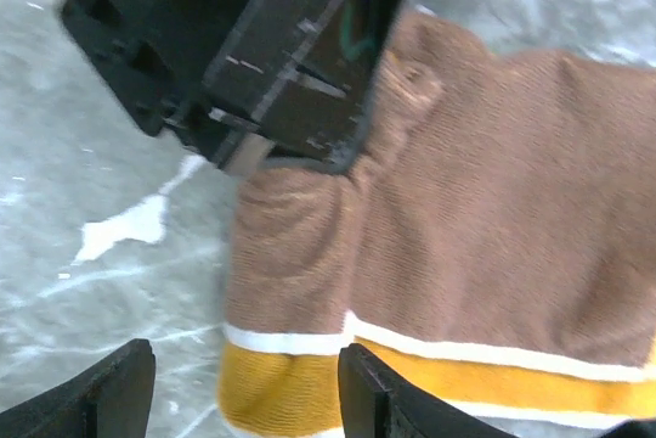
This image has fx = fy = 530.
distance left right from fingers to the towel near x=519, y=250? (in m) right 0.099
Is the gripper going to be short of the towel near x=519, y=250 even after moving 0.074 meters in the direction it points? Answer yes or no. no
